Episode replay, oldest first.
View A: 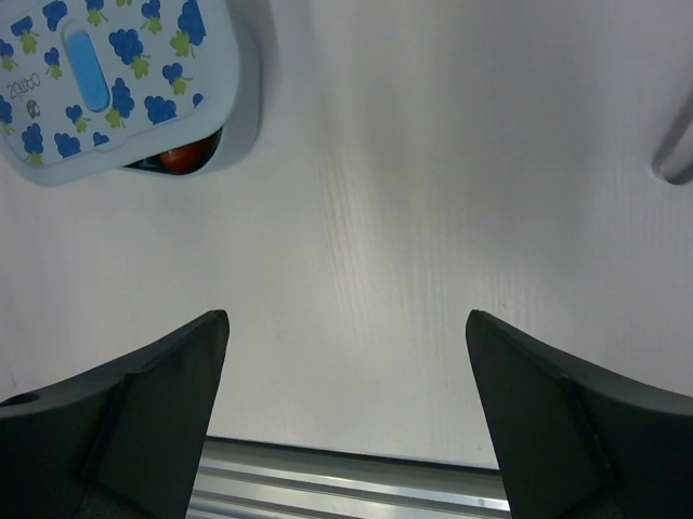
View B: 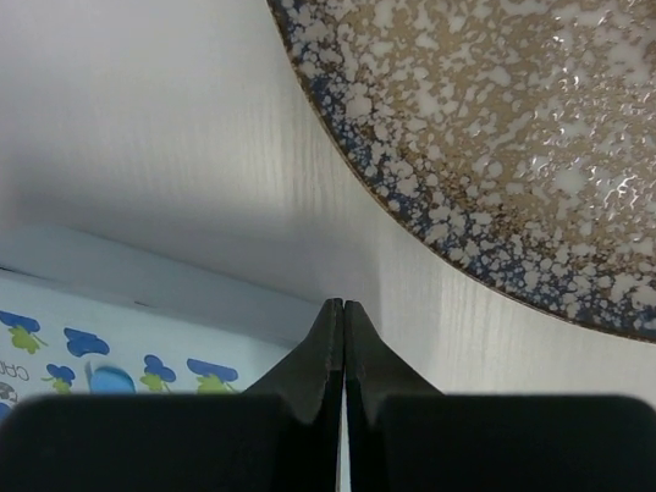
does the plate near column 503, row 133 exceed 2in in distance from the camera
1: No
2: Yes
2: Yes
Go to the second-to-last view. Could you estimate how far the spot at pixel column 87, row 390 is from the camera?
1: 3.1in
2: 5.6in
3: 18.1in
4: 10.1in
1: 3.1in
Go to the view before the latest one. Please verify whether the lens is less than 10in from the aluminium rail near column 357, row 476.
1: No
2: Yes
1: No
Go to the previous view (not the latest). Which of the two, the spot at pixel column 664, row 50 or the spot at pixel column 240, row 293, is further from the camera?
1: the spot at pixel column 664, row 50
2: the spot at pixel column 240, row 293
2: the spot at pixel column 240, row 293
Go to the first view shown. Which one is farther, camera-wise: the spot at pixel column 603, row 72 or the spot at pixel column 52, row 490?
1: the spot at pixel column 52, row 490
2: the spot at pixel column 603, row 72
2: the spot at pixel column 603, row 72
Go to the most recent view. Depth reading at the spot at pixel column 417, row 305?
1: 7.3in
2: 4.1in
1: 7.3in
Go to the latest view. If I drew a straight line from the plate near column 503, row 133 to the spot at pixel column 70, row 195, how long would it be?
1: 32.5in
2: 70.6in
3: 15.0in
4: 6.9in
4: 6.9in
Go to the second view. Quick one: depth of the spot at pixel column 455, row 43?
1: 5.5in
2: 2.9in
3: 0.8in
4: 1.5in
1: 5.5in
